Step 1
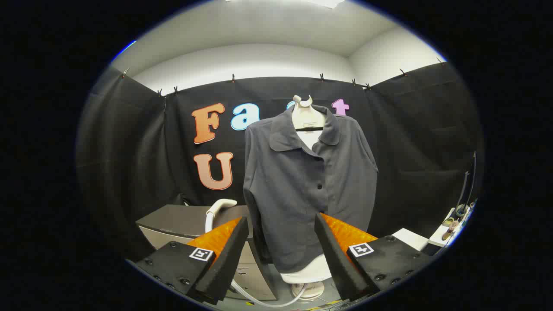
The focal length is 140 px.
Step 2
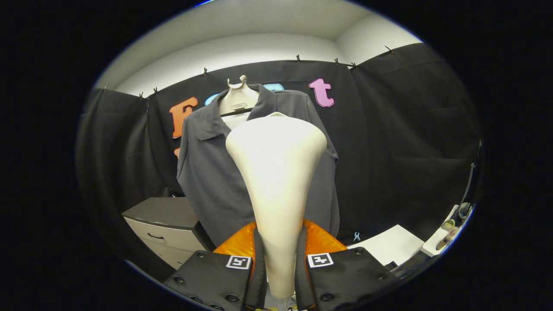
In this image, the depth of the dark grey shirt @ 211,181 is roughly 361 mm.
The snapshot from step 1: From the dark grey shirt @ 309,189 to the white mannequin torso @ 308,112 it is 299 mm.
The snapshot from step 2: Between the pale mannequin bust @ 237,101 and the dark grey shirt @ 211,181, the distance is 273 mm.
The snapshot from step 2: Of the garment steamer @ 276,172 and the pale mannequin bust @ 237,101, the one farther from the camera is the pale mannequin bust.
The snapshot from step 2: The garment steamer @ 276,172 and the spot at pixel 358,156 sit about 1139 mm from each other.
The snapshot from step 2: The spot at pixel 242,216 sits 366 mm from the camera.
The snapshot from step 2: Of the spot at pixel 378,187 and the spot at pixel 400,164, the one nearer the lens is the spot at pixel 400,164.
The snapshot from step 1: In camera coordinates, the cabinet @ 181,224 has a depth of 437 mm.
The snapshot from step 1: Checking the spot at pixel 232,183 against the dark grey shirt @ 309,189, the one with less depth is the dark grey shirt @ 309,189.
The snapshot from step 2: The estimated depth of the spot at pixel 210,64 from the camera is 899 mm.
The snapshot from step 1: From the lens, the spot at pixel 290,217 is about 413 mm away.
